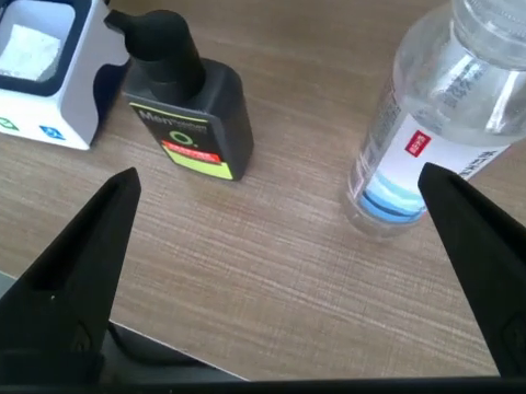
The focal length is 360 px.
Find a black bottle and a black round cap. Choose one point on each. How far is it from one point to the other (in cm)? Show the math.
Black bottle: at (183, 91), depth ≈ 18.9 cm
Black round cap: at (159, 43), depth ≈ 16.8 cm
Difference across the image ≈ 1.8 cm
Depth difference = 18.9 - 16.8 = 2.1 cm
Distance = √(difference across the image² + depth difference²) = √(1.8² + 2.1²) = 2.8 cm
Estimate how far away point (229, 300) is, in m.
0.26
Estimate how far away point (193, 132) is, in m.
0.21
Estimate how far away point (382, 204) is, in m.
0.20
